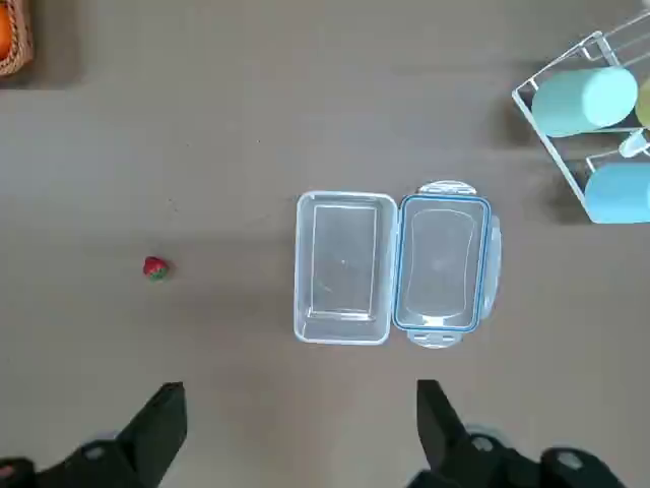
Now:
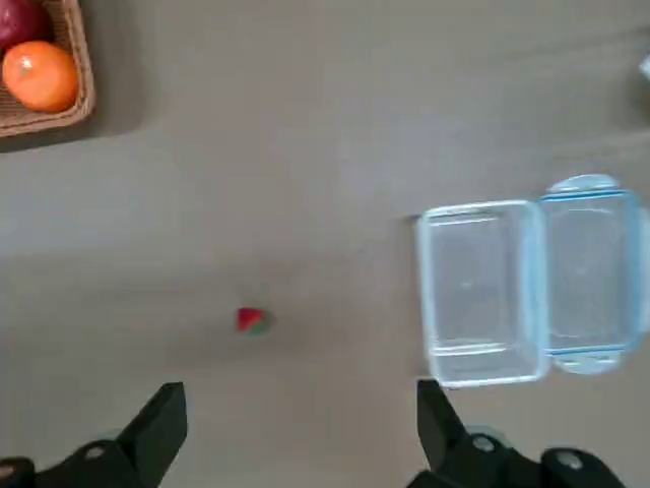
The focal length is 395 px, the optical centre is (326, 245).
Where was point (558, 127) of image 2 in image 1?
[433, 136]
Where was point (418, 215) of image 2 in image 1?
[301, 195]
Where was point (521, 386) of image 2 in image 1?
[377, 353]
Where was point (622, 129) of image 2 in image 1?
[487, 145]
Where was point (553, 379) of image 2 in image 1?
[403, 348]
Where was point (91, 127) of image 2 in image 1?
[25, 79]
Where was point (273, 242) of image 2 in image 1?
[179, 203]
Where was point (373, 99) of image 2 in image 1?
[277, 89]
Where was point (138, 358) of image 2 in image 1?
[55, 289]
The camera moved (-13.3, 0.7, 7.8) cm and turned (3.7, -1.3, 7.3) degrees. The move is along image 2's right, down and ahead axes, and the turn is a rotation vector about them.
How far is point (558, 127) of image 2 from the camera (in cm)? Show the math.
In image 1: (433, 136)
Lens distortion: small
Corrected for the turn = (433, 136) rotated by (-3.7, 1.3, -7.3) degrees = (428, 149)
Shift in x = 428 − 558 = -130 px
Pixels from centre = 428 − 326 = 102 px
Depth = (focal length × move right − pixels from centre × move ahead) / shift = (395 × (-13.3) − 102 × 7.8) / (-130) = (-5253.5 − 795.6) / (-130) = -6049.1 / (-130) = 46.5 cm
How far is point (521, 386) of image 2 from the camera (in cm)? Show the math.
In image 1: (377, 353)
Lens distortion: small
Corrected for the turn = (377, 353) rotated by (-3.7, 1.3, -7.3) degrees = (402, 373)
Shift in x = 402 − 521 = -119 px
Pixels from centre = 402 − 326 = 76 px
Depth = (focal length × move right − pixels from centre × move ahead) / shift = (395 × (-13.3) − 76 × 7.8) / (-119) = (-5253.5 − 592.8) / (-119) = -5846.3 / (-119) = 49.1 cm
